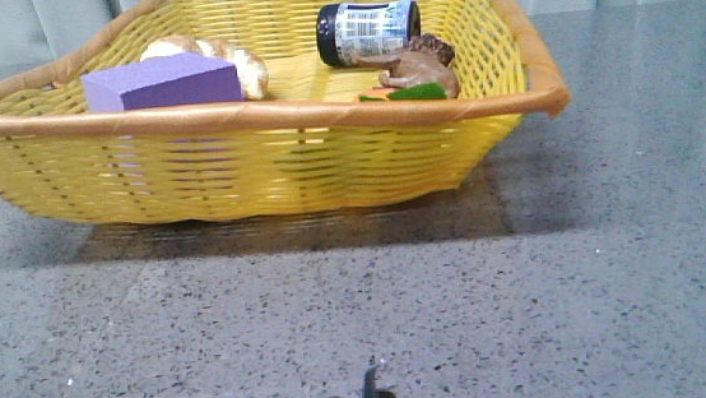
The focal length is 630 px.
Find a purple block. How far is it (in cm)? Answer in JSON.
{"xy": [186, 77], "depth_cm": 29.9}
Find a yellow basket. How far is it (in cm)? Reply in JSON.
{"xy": [307, 149], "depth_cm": 26.6}
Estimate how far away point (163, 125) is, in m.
0.253
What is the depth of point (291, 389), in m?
0.219
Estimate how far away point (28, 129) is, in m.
0.257
